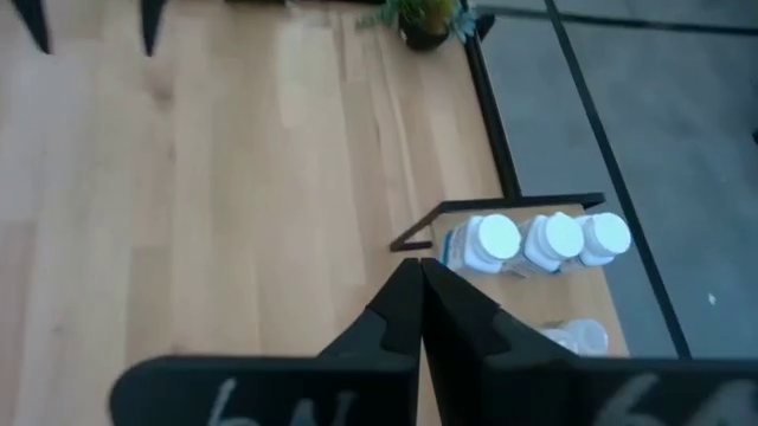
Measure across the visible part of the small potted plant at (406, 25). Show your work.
Physical span ~ 19.5 cm
Opposite edges: (358, 25), (475, 25)
Apparent span = 475 - 358 = 117 px
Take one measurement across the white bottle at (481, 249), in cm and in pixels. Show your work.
Physical span ~ 4.9 cm
Opposite edges: (481, 217), (481, 272)
Apparent span = 272 - 217 = 55 px
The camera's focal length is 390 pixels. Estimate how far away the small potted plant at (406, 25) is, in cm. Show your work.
Distance from the camera = focal length * physical span / apparent span = 390 * 19.5 / 117 = 65.0 cm
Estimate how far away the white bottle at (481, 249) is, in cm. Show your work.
Distance from the camera = focal length * physical span / apparent span = 390 * 4.9 / 55 = 34.7 cm
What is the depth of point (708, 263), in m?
1.81
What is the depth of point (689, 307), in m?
1.69
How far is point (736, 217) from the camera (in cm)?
196.8
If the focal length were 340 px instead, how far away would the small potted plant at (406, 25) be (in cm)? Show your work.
Distance from the camera = focal length * physical span / apparent span = 340 * 19.5 / 117 = 56.7 cm
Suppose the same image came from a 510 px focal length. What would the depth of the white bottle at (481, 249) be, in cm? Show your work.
Distance from the camera = focal length * physical span / apparent span = 510 * 4.9 / 55 = 45.4 cm
